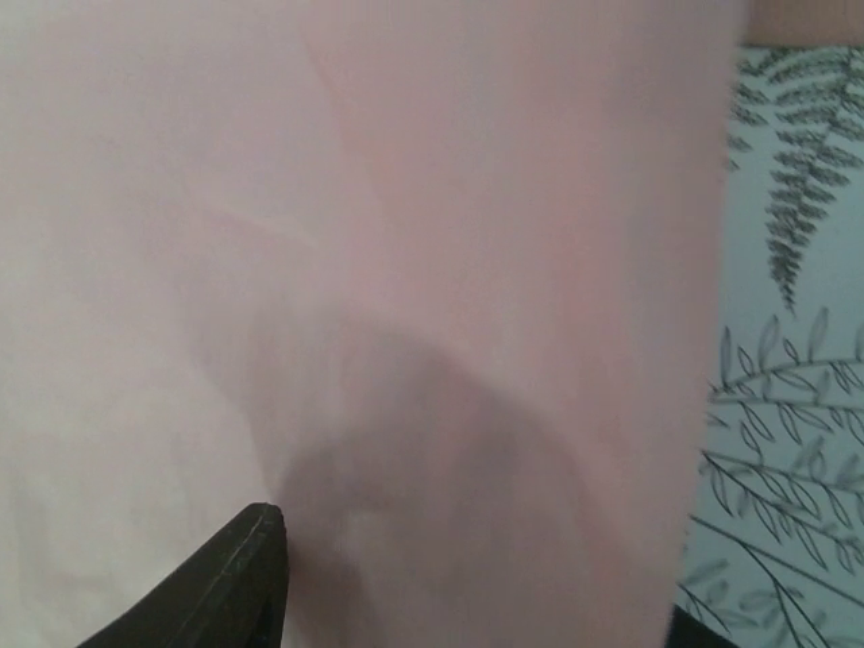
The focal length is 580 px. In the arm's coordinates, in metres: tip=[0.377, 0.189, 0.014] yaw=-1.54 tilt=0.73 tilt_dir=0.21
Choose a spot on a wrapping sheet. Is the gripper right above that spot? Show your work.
Wrapping sheet: pixel (265, 249)
Spot straight below the gripper: (413, 533)
Error right in the picture ≈ -0.030 m
Error up in the picture ≈ 0.055 m
Picture right, in the arm's axes = (cos(yaw), sin(yaw)) = (cos(-1.54), sin(-1.54)) = (0.031, -1.000)
Picture up, in the arm's axes = (-sin(yaw), cos(yaw)) = (1.000, 0.031)
Move = error right × picture right + error up × picture up = -0.030 × (0.031, -1.000) + 0.055 × (1.000, 0.031) = (0.054, 0.032) m
Goal = tip + move = (0.377, 0.189) + (0.054, 0.032) = (0.431, 0.221) m
Length of the move = √(0.054² + 0.032²) = 0.063 m
Lined up (within 0.02 m)? 0.063 ≥ 0.02, so no
